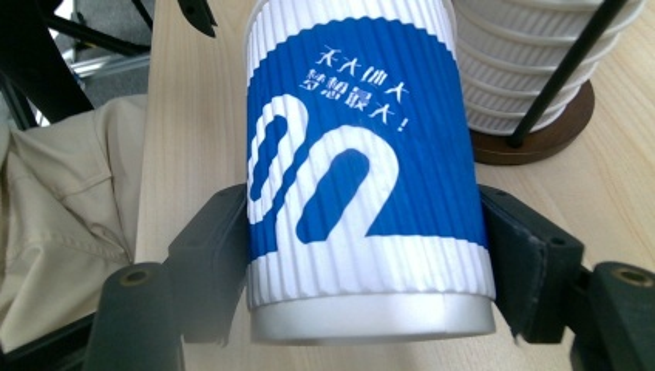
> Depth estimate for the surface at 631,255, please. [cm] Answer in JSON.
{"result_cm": 16.4}
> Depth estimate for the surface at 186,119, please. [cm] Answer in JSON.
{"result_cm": 23.1}
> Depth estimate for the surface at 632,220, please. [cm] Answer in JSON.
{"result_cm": 17.1}
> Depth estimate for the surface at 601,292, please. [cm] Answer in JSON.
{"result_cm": 5.7}
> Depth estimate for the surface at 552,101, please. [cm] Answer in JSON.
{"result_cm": 16.4}
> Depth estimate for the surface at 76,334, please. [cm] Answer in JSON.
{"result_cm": 6.1}
